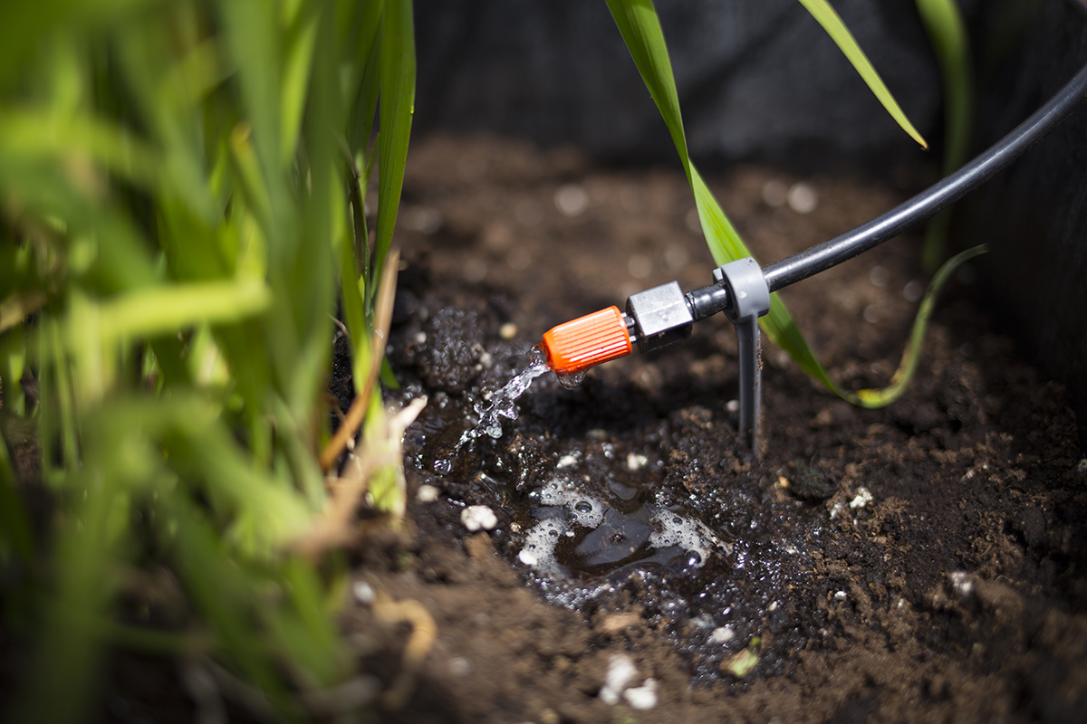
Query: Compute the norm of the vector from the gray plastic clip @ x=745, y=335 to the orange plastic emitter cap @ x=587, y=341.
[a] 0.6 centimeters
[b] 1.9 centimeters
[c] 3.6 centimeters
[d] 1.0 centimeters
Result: [c]
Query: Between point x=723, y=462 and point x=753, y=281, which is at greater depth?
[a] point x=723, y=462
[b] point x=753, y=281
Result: [a]
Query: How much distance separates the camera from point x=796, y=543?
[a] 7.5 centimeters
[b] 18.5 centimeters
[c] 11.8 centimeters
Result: [b]
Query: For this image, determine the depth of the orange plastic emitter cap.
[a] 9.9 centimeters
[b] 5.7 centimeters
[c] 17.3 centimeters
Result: [c]
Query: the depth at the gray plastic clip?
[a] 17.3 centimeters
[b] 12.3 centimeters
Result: [a]
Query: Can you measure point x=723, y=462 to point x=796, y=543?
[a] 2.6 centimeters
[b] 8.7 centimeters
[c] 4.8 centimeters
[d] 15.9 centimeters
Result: [a]
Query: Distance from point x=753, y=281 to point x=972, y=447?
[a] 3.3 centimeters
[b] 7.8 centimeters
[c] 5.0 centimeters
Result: [b]
